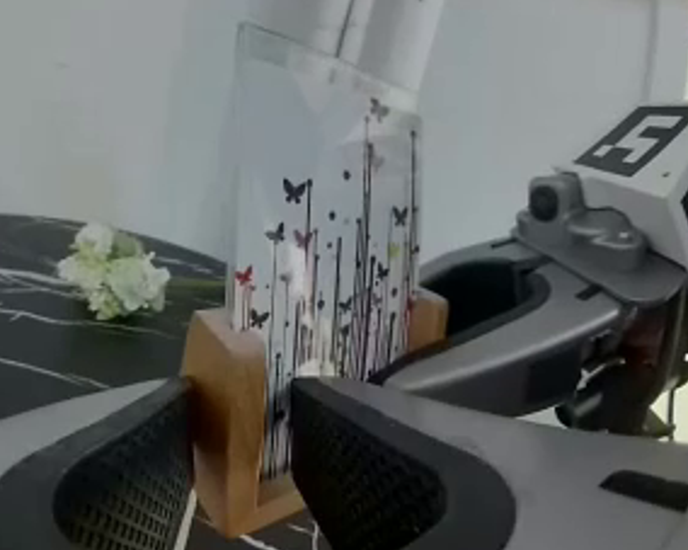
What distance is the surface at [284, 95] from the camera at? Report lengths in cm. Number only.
10.5
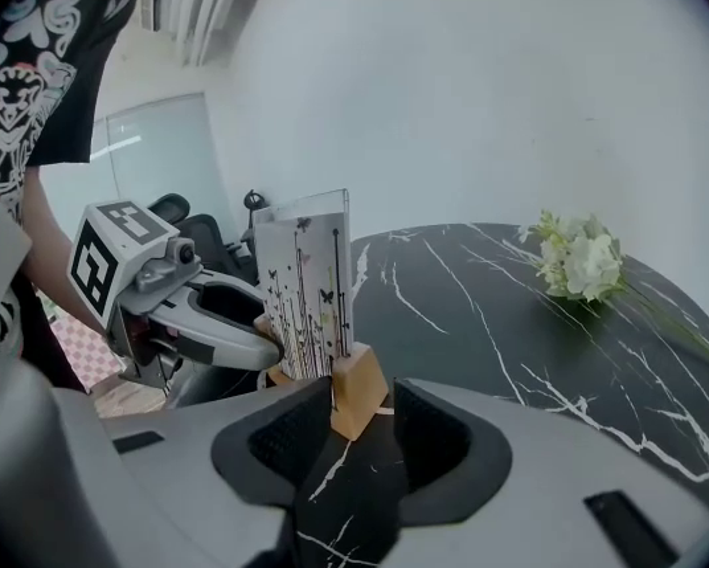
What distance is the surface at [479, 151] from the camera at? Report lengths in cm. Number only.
43.4
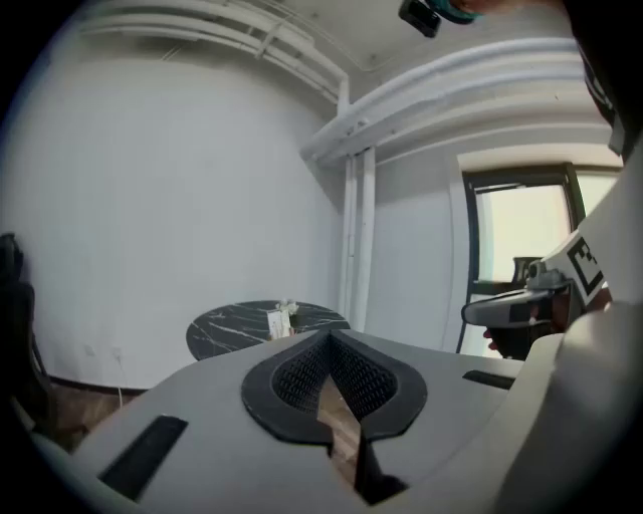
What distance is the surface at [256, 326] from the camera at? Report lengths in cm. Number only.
63.6
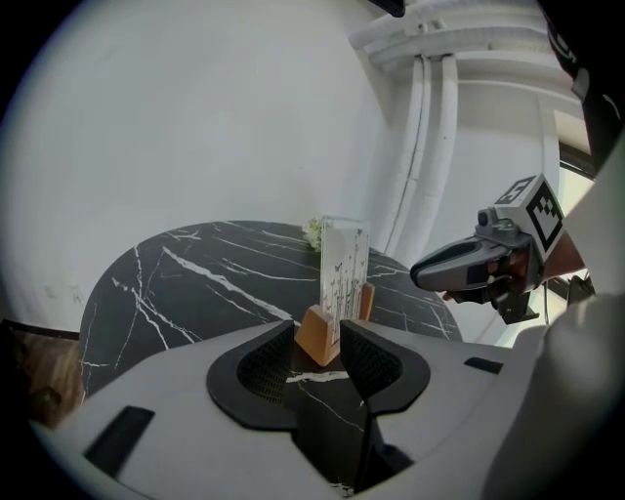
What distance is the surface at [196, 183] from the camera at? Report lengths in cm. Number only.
44.7
